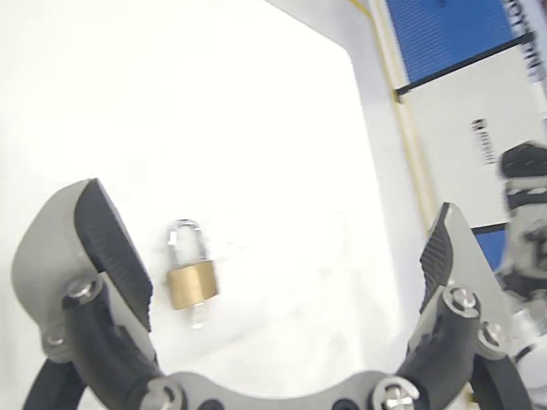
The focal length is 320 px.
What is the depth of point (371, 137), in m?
2.54
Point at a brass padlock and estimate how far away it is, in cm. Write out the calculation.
Location: (193, 284)
Edge pixels: (179, 219), (200, 325)
Size in the image = √((200 - 179)² + (325 - 219)²) = 108 px
Real size ≈ 10.0 cm
Depth = focal length · real size / size in the image = 320 · 10.0 / 108 = 29.6 cm
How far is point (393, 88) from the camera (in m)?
3.17
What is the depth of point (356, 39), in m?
2.65
